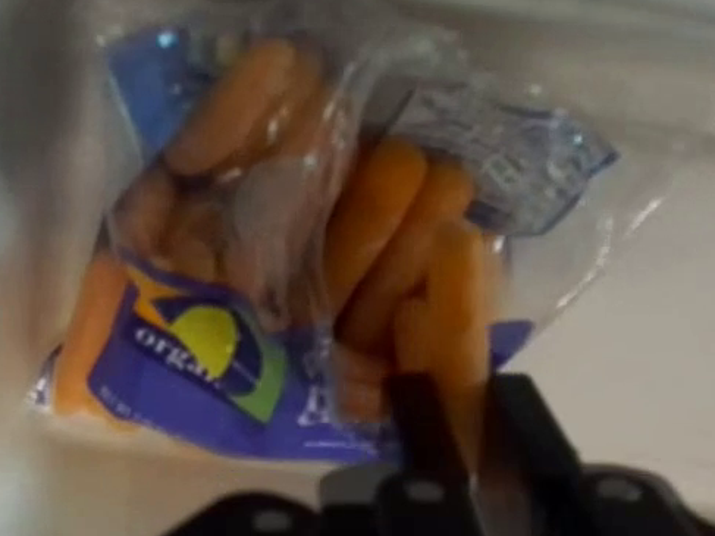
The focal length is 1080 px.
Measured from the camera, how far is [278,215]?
0.174 metres

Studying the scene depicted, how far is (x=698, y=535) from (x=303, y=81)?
0.294 feet

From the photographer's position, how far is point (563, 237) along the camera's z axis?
211 mm

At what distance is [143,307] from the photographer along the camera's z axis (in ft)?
0.581

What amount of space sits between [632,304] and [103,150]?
0.371 ft

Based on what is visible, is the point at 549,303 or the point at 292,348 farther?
the point at 549,303

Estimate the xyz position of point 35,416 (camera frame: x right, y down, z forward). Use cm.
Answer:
(-6.8, 3.1, 22.2)

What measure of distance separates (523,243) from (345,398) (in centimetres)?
5.0

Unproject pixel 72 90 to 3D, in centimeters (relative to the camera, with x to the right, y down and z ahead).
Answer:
(-5.0, -3.1, 18.8)

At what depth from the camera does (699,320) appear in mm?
234

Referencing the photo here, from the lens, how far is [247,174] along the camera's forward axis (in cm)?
17.4

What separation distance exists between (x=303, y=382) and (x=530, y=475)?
0.052 meters

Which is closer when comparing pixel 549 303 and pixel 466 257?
pixel 466 257

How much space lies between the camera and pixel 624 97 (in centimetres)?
20.2

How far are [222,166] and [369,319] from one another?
3.6cm

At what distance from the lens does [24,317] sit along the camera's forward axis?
20.9cm

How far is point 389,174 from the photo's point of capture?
7.36 inches

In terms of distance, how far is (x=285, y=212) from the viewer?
174mm

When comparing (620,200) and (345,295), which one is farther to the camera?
(620,200)

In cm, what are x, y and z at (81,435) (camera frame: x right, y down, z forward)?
(-6.1, 3.7, 23.0)

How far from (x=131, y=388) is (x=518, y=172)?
0.079 meters
